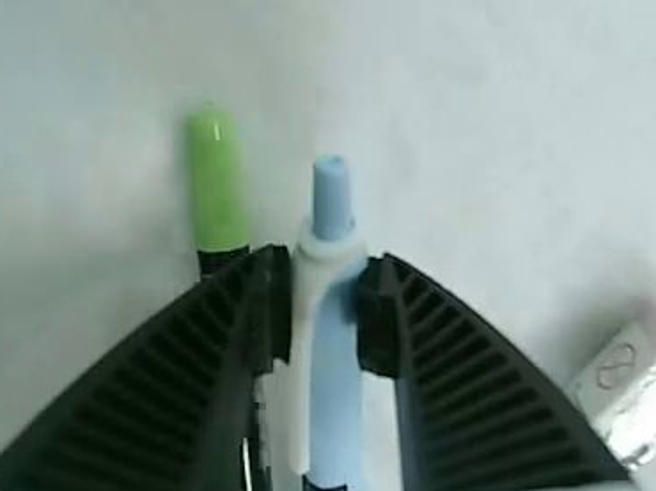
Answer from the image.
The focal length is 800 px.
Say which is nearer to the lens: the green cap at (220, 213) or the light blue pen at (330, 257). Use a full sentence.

Measured from the camera, the closer of the green cap at (220, 213) and the light blue pen at (330, 257) is the light blue pen.

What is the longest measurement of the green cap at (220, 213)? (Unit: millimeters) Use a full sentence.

The true length of the green cap at (220, 213), not its pixel size, is 30 millimeters.

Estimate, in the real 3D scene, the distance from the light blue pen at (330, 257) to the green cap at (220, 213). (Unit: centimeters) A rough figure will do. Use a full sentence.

The actual distance between the light blue pen at (330, 257) and the green cap at (220, 213) is close to 4 centimeters.

